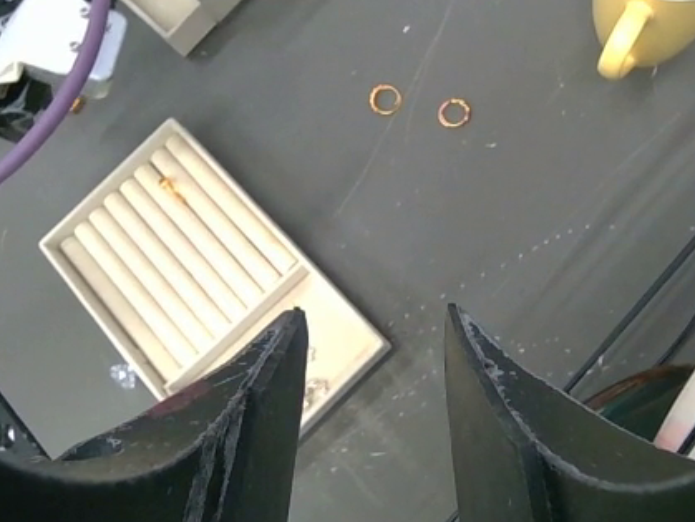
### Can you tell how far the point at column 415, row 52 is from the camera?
about 47.4 centimeters

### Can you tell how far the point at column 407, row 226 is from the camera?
about 45.1 centimeters

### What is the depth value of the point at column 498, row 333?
about 42.4 centimeters

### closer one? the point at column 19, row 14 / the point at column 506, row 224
the point at column 19, row 14

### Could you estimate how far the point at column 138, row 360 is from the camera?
about 45.3 centimeters

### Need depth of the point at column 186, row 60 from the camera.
about 51.4 centimeters

